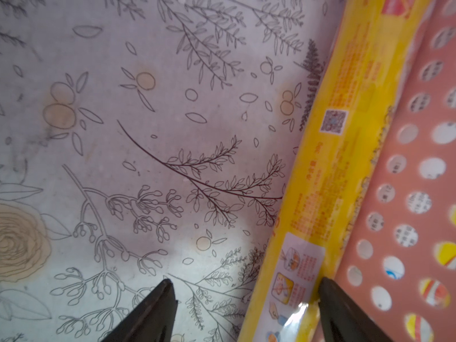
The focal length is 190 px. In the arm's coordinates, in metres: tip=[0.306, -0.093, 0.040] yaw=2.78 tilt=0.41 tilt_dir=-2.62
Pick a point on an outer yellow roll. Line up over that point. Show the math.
Outer yellow roll: pixel (380, 36)
Where the gripper would land: (238, 252)
Gap right in the picture: about 0.054 m
Gap up in the picture: about 0.106 m
Picture right, in the arm's axes = (cos(yaw), sin(yaw)) = (cos(2.78), sin(2.78)) = (-0.935, 0.354)
Picture up, in the arm's axes = (-sin(yaw), cos(yaw)) = (-0.354, -0.935)
Move = gap right * picture right + gap up * picture up = 0.054 * (-0.935, 0.354) + 0.106 * (-0.354, -0.935) = (-0.088, -0.080) m
New position = tip + move = (0.306, -0.093) + (-0.088, -0.080) = (0.218, -0.173) m
Length of the move = sqrt((-0.088)^2 + (-0.080)^2) = 0.119 m
Lined up before moving (within 0.02 m)? 0.119 >= 0.02, so no
